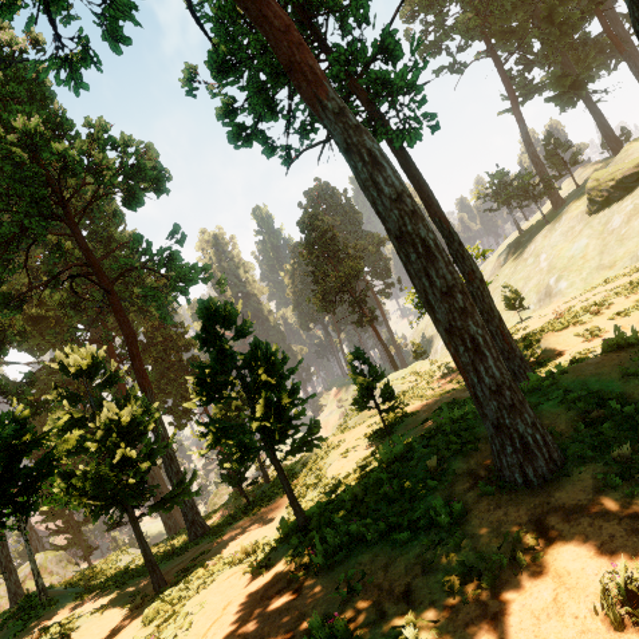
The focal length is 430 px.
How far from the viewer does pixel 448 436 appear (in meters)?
9.88

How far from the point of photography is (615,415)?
801cm

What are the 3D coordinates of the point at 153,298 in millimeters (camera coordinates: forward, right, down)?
(20203, -8116, -1041)

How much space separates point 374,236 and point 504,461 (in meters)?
66.5

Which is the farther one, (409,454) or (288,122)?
(288,122)

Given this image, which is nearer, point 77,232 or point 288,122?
point 288,122

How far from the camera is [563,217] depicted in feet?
164

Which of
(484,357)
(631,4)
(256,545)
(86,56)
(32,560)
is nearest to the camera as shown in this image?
(484,357)

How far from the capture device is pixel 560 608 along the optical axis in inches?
199

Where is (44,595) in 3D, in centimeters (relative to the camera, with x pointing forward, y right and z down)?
(1786, -1200, 1202)

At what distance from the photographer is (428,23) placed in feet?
205

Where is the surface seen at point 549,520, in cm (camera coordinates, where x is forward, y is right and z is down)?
(639, 323, 285)

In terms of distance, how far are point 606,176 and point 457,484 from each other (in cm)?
4374

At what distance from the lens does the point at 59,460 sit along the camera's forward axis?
928cm

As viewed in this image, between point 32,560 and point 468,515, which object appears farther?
point 32,560

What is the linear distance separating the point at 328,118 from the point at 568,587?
7.46 m

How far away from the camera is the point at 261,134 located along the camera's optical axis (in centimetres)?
1792

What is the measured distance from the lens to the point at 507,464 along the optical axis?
743 centimetres

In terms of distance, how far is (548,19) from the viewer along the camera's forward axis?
176ft

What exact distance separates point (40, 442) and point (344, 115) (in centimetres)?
874

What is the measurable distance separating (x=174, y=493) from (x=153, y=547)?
62.7ft

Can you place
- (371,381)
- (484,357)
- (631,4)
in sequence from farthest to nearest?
(371,381), (631,4), (484,357)

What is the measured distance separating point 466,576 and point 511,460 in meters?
2.05
